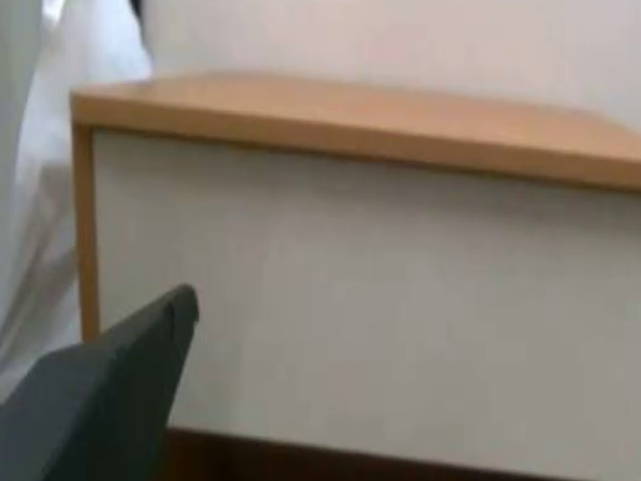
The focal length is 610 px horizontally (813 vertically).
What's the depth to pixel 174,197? 38.5 centimetres
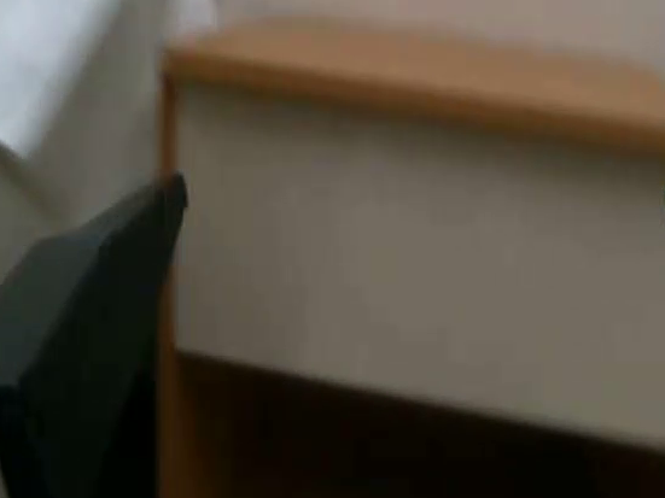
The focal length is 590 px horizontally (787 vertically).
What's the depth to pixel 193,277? 41.5 centimetres
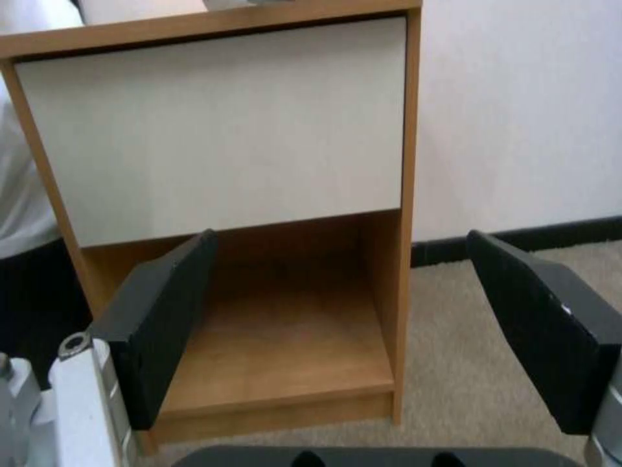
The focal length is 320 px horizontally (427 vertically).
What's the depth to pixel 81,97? 29.5 centimetres
